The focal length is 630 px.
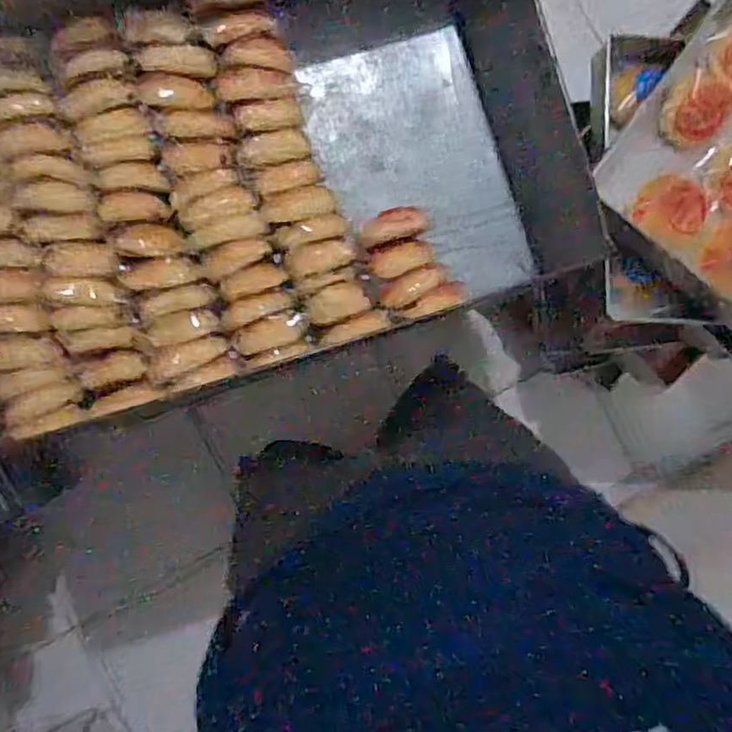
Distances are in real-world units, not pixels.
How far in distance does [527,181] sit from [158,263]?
54.0 centimetres

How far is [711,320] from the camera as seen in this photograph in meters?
0.903

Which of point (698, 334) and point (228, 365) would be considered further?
point (698, 334)

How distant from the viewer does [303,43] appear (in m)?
0.870

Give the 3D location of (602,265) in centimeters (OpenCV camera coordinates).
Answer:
(34.9, -15.3, 93.8)

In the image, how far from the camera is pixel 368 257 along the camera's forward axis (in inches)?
32.28

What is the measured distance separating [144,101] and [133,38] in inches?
3.38

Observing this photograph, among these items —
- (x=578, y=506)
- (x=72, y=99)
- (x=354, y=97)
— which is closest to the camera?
(x=578, y=506)

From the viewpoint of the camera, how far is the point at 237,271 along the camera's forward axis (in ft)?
2.602

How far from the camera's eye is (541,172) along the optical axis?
0.925m

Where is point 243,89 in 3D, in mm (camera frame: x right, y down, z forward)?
(-158, -356, 796)

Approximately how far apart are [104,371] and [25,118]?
322mm

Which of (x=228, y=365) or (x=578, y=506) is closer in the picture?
(x=578, y=506)

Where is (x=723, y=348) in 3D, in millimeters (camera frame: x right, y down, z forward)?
(513, -30, 912)

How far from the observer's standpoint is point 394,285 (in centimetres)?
81.2

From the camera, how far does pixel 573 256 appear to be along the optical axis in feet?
3.125

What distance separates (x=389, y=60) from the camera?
0.900 m

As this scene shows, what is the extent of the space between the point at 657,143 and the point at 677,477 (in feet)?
1.668

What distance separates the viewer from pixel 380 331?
81.0 cm

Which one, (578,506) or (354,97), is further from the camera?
(354,97)

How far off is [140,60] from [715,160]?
30.71 inches

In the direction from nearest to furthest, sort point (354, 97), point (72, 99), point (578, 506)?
point (578, 506)
point (72, 99)
point (354, 97)

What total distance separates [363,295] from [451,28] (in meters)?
0.422
